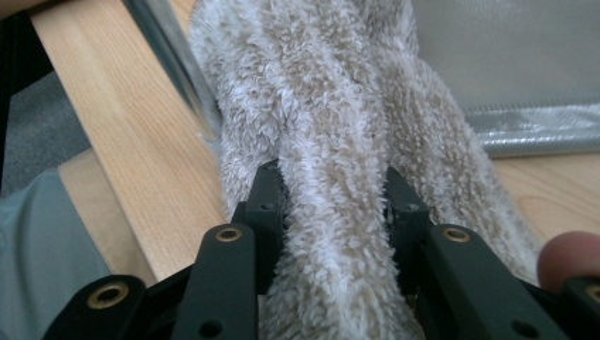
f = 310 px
What's the distance to pixel (303, 174) from the camera position?
A) 8 cm B) 13 cm
-> A
depth check: pixel (229, 63) beyond pixel (310, 299)?
A) Yes B) No
-> A
Say the depth of pixel (135, 288).
A) 9 cm B) 6 cm C) 13 cm D) 20 cm
-> B
From the camera's point of view, is pixel (487, 17) or pixel (467, 220) farther away?
A) pixel (467, 220) B) pixel (487, 17)
-> B
